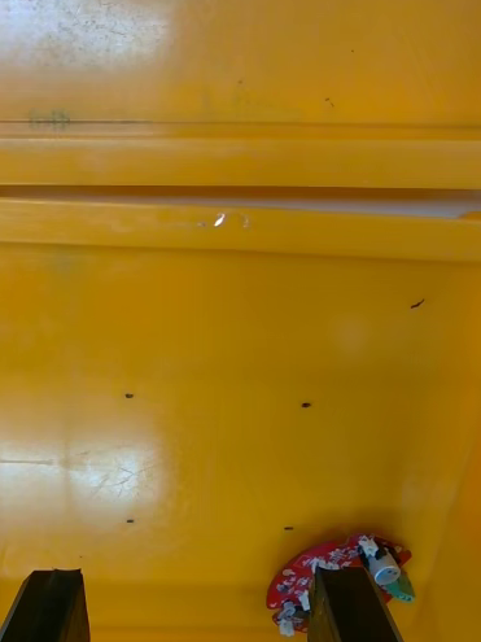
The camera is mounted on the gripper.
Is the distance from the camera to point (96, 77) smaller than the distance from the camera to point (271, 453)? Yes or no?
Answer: yes
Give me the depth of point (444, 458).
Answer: 11.7 in
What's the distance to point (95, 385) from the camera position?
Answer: 10.3 in
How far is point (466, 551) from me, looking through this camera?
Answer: 11.7 in
